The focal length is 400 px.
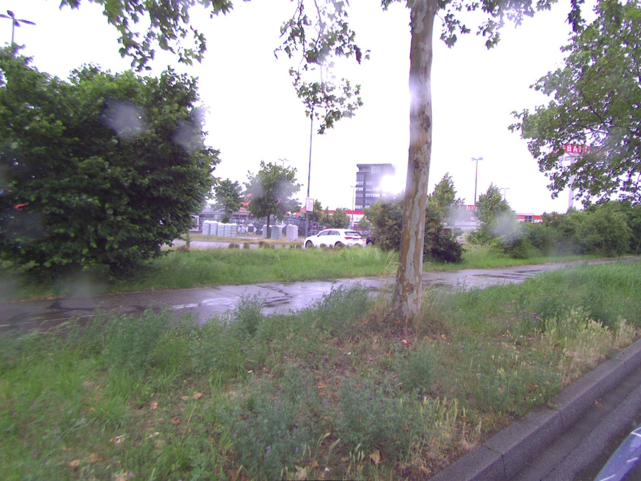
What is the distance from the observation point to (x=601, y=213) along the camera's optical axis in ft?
105

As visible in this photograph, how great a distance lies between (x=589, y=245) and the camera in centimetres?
2993

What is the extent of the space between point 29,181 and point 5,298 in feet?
7.78

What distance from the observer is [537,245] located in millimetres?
26210

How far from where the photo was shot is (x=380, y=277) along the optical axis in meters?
5.41

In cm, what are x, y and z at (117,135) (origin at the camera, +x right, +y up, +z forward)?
(-420, 209, 824)

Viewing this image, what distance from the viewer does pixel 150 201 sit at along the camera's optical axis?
8903mm

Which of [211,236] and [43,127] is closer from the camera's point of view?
[43,127]

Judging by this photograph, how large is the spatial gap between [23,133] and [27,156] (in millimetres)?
503

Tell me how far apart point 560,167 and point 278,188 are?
80.4ft

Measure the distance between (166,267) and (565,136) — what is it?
16.0 meters

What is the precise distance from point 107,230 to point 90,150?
1.98 metres

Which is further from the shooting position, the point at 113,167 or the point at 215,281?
the point at 215,281

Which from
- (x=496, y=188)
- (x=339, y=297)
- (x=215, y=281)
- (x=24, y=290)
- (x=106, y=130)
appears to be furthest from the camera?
(x=496, y=188)

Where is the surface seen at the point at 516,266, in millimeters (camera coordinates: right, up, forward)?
(9516, -1213, 19237)

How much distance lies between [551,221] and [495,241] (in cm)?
987

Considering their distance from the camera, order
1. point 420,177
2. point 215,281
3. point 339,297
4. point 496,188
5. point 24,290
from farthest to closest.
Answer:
1. point 496,188
2. point 215,281
3. point 24,290
4. point 339,297
5. point 420,177

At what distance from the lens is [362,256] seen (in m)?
15.9

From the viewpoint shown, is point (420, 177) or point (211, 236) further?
point (211, 236)

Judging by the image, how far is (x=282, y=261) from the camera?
49.8ft

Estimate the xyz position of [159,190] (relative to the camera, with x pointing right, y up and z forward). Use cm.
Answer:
(-362, 107, 896)

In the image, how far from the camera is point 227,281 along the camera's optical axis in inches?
406

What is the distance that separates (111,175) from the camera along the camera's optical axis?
26.5ft
